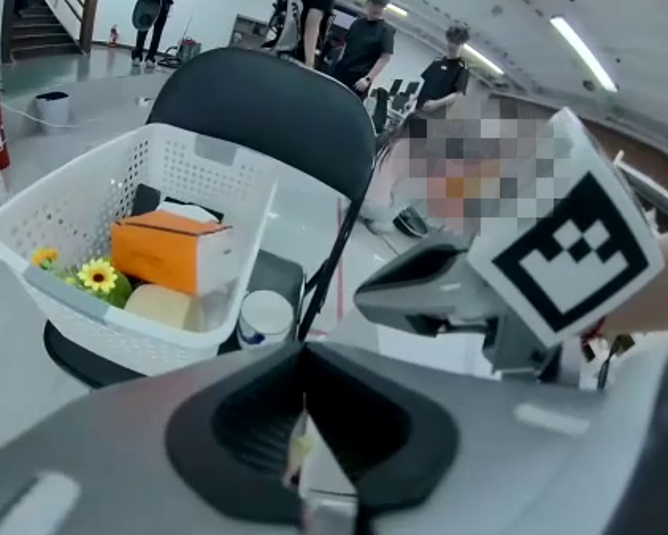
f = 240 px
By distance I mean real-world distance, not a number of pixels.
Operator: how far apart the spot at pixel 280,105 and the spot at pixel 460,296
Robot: 414 millimeters
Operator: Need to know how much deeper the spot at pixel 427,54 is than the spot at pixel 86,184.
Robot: 3867 millimeters
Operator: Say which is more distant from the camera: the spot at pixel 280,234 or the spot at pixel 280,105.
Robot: the spot at pixel 280,234
